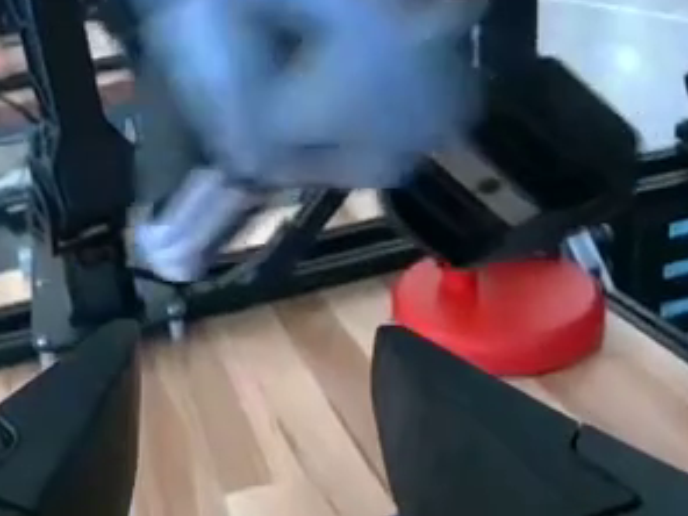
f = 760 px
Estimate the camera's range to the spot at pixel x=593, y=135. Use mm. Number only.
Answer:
198
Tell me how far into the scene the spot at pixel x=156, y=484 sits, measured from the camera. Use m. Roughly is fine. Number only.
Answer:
0.46
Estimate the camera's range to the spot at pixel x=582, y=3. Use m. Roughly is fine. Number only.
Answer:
4.87
